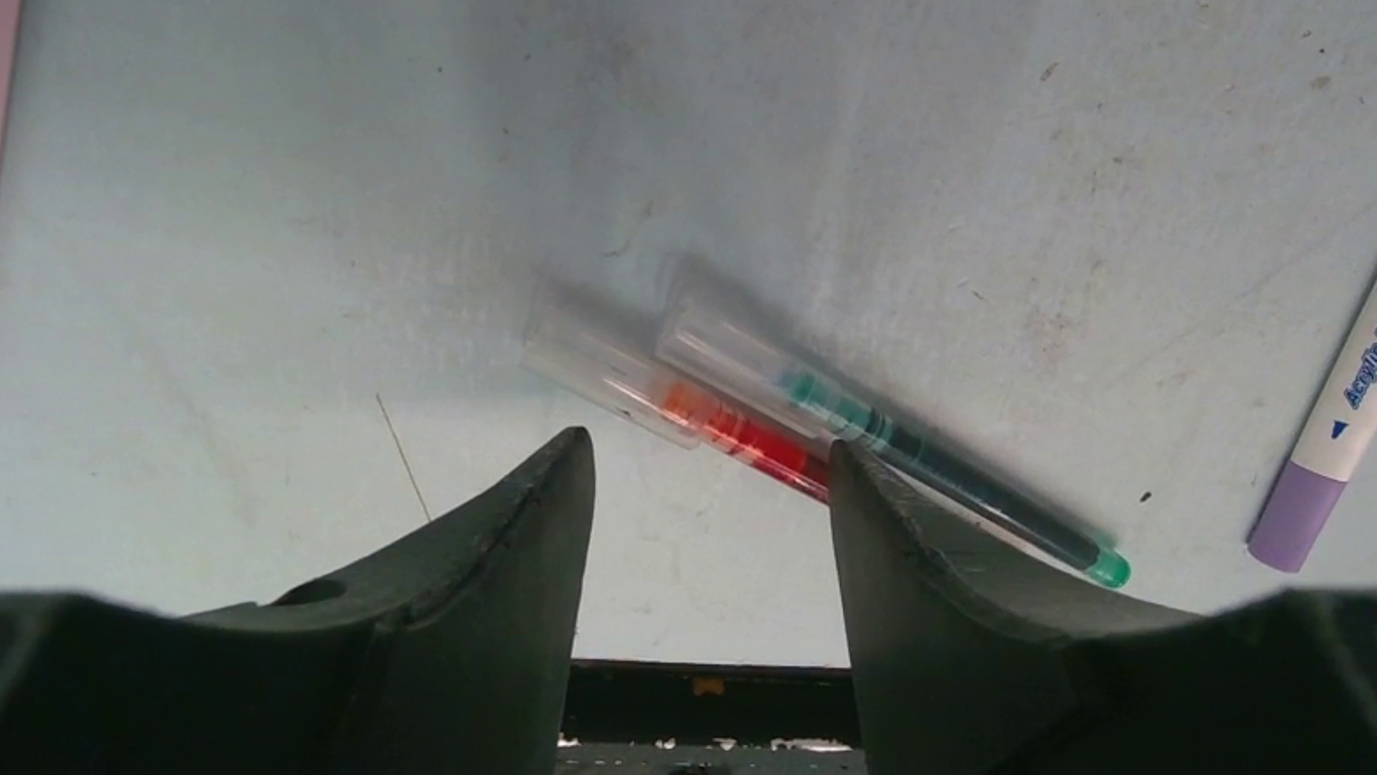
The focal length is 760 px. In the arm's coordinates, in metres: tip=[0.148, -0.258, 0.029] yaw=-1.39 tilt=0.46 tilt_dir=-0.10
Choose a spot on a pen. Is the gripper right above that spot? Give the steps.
Pen: at (624, 380)
Going straight down, the gripper lands at: (695, 420)
Error right in the image ≈ -0.014 m
Error up in the image ≈ 0.008 m
Image right, in the arm's axes = (cos(yaw), sin(yaw)) = (cos(-1.39), sin(-1.39)) = (0.180, -0.984)
Image up, in the arm's axes = (-sin(yaw), cos(yaw)) = (0.984, 0.180)
Move = error right × image right + error up × image up = -0.014 × (0.180, -0.984) + 0.008 × (0.984, 0.180) = (0.005, 0.015) m
New position = tip + move = (0.148, -0.258) + (0.005, 0.015) = (0.153, -0.243) m
Length of the move = √(0.005² + 0.015²) = 0.016 m
Lined up (within 0.02 m)? 0.016 < 0.02, so yes
